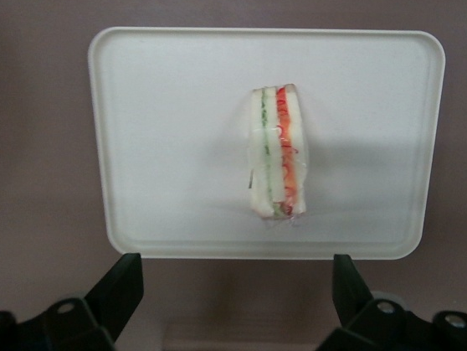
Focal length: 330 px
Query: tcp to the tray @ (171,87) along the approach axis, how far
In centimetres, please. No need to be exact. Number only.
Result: 21
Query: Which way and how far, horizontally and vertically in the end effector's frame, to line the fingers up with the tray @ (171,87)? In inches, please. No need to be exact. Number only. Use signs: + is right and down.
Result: -3, -4
